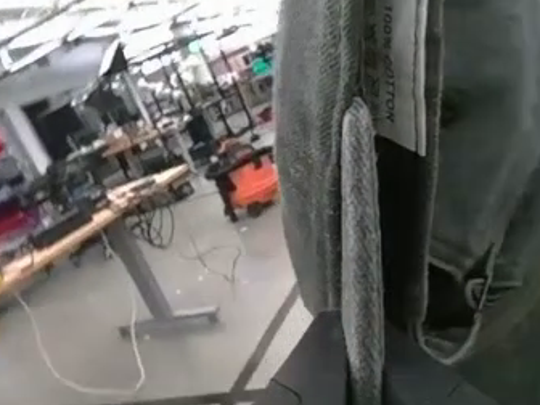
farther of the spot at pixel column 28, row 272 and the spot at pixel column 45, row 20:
the spot at pixel column 45, row 20
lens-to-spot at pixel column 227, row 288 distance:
3.07 meters
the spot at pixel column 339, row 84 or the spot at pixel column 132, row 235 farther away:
the spot at pixel column 132, row 235
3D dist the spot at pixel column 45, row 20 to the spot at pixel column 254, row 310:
3.67 meters
